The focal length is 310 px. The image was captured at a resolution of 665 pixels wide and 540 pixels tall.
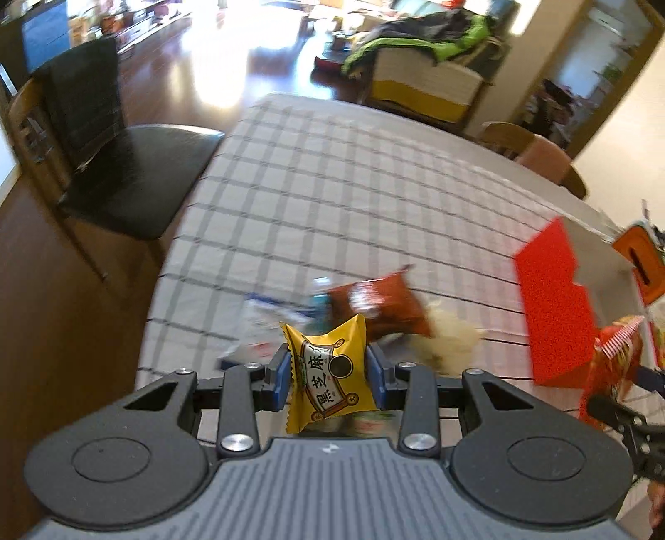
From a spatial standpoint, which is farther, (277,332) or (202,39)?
(202,39)

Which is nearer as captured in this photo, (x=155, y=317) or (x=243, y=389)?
(x=243, y=389)

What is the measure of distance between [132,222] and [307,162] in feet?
1.602

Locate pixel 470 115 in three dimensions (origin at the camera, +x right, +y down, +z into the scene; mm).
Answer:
(984, -1137, 1808)

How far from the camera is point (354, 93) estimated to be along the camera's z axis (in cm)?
210.2

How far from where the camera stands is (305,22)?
2.550m

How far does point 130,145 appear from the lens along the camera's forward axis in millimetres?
738

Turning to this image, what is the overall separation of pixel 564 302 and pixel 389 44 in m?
1.716

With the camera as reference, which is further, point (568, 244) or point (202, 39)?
point (202, 39)

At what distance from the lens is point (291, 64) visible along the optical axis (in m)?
2.253

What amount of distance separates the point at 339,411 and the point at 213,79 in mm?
2544

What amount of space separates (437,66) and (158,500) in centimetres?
200.6

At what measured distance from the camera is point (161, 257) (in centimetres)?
76.4

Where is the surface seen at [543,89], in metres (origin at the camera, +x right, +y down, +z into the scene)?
(2.486, -2.194, 2.465)

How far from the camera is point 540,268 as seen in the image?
14.14 inches

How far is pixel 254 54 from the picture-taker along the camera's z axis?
2258 millimetres

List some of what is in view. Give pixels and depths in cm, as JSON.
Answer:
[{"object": "white-and-blue packet", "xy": [266, 320], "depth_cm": 26.4}, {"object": "checked tablecloth", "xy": [333, 187], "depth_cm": 39.5}, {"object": "small yellow snack packet", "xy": [326, 376], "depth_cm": 13.9}, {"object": "pale packet", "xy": [449, 341], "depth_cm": 27.1}, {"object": "dark wooden chair", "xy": [121, 175], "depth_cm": 67.8}, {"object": "brown-red bag", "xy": [374, 305], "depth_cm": 25.4}]

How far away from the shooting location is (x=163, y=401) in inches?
3.08
